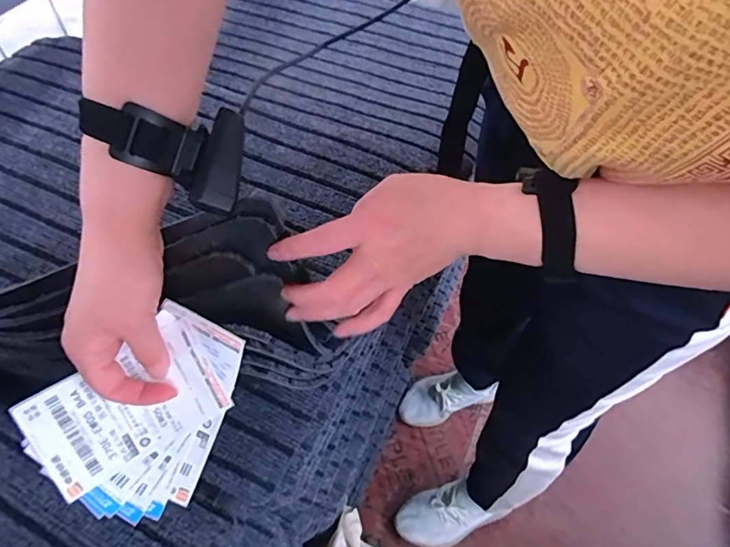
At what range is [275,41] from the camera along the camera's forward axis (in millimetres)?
824

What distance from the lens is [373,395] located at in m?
0.667

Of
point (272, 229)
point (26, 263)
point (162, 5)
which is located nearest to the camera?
point (162, 5)

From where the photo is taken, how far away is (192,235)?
379 millimetres

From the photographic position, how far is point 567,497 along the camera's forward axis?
1.088 metres

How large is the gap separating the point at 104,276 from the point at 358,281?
16.4 cm

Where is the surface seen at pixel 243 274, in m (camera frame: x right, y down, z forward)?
(-0.092, 0.001, 0.374)

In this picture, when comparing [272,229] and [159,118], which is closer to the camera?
[159,118]

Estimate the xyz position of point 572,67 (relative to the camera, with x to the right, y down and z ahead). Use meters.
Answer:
(0.097, -0.096, 0.228)

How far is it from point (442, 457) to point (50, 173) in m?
0.930

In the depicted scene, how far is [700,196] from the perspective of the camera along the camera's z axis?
0.295 m

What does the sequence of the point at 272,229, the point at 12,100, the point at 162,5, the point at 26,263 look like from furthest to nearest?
the point at 12,100 → the point at 26,263 → the point at 272,229 → the point at 162,5

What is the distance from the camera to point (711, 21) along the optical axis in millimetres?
162

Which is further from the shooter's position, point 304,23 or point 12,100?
point 304,23

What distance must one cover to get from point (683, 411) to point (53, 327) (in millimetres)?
1371

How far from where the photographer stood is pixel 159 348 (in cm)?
34.7

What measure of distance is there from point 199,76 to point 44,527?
1.076 feet

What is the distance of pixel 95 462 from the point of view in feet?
1.160

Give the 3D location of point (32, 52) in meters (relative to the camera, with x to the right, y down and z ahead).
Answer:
(-0.458, -0.305, 0.685)

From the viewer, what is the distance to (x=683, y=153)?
21.8 centimetres

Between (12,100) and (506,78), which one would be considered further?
(12,100)

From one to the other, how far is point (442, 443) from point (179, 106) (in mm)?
997

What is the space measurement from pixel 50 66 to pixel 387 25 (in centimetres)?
52.3
